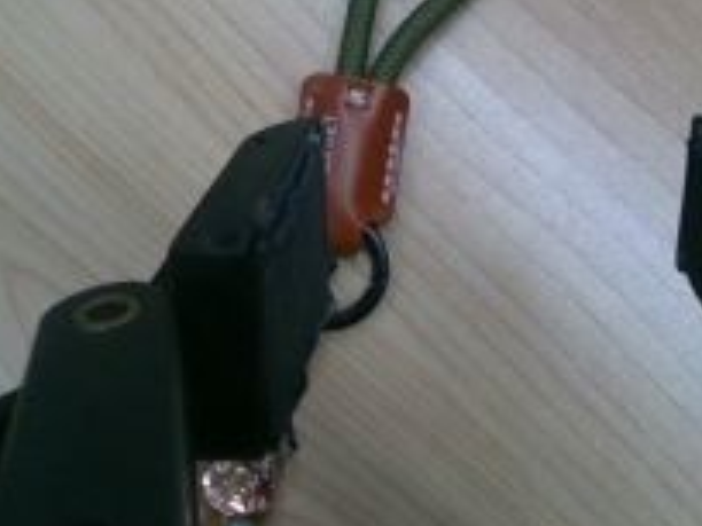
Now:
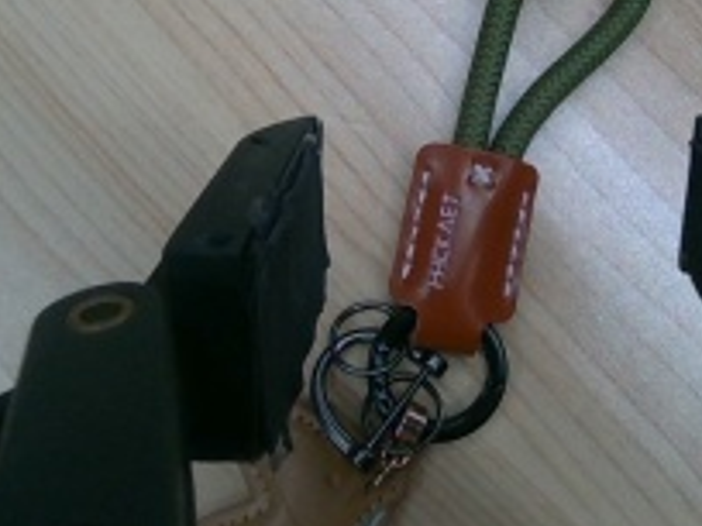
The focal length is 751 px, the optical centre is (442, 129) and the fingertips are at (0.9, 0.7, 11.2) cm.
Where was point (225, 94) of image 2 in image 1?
[140, 49]
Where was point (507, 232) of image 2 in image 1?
[383, 146]
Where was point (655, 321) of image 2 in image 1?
[519, 220]
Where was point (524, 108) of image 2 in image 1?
[394, 42]
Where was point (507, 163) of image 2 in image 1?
[380, 87]
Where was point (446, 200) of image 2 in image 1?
[327, 120]
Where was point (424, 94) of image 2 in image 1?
[313, 40]
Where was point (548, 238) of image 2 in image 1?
[424, 155]
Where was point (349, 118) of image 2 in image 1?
[249, 64]
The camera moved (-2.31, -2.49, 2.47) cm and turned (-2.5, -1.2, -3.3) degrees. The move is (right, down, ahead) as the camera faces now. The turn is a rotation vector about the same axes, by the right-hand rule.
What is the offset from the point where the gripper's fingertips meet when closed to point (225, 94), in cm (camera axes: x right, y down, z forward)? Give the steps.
Same point in image 1: (140, 49)
Lens distortion: small
Corrected for the turn = (140, 49) rotated by (2.5, 1.2, 3.3) degrees = (162, 0)
Disparity in y = 0 − 94 = -94 px
Pixels from centre = 0 − 129 = -129 px
Depth = (focal length × move down − pixels from centre × move ahead) / disparity = (751 × (-2.49) − (-129) × 2.47) / (-94) = (-1869.99 − (-318.63)) / (-94) = -1551.36 / (-94) = 16.5 cm
Right of the camera = (x − centre x) × depth / focal length = (225 − 442) × 16.5 / 751 = -4.8 cm
Down from the camera = (y − centre y) × depth / focal length = (94 − 129) × 16.5 / 751 = -0.8 cm
Offset = (right, down, depth) − fingertips = (-4.8, -0.8, 16.5) − (0.9, 0.7, 11.2) = (-5.7, -1.5, 5.3) cm
Between the fingers? no
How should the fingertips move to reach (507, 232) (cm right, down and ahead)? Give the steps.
Same point in image 1: (383, 146)
Lens distortion: small
Corrected for the turn = (383, 146) rotated by (2.5, 1.2, 3.3) degrees = (399, 110)
Disparity in y = 110 − 232 = -122 px
Pixels from centre = 110 − 129 = -19 px
Depth = (focal length × move down − pixels from centre × move ahead) / disparity = (751 × (-2.49) − (-19) × 2.47) / (-122) = (-1869.99 − (-46.93)) / (-122) = -1823.06 / (-122) = 14.9 cm
Right of the camera = (x − centre x) × depth / focal length = (507 − 442) × 14.9 / 751 = 1.3 cm
Down from the camera = (y − centre y) × depth / focal length = (232 − 129) × 14.9 / 751 = 2.0 cm
Offset = (right, down, depth) − fingertips = (1.3, 2.0, 14.9) − (0.9, 0.7, 11.2) = (0.4, 1.3, 3.7) cm
Between the fingers? no
